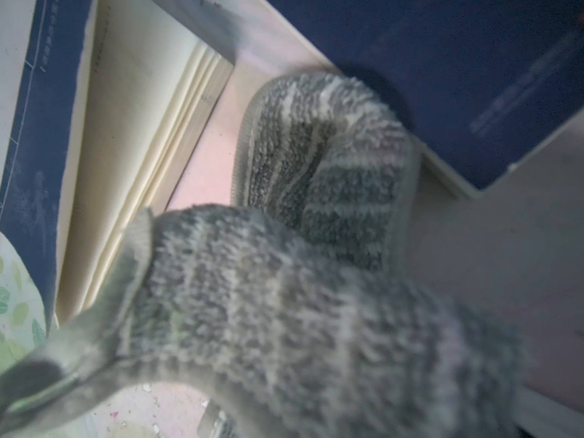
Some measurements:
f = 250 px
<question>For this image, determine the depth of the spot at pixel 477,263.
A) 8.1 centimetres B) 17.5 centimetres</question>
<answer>A) 8.1 centimetres</answer>
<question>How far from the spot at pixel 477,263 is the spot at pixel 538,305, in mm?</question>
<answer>19 millimetres</answer>
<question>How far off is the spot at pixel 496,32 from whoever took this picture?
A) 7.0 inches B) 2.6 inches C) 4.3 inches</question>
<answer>B) 2.6 inches</answer>
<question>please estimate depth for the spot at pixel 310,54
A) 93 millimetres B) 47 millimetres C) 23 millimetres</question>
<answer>A) 93 millimetres</answer>
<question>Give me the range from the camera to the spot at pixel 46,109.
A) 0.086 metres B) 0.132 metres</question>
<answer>B) 0.132 metres</answer>
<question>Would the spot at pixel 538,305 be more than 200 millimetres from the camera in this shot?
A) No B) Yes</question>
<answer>A) No</answer>
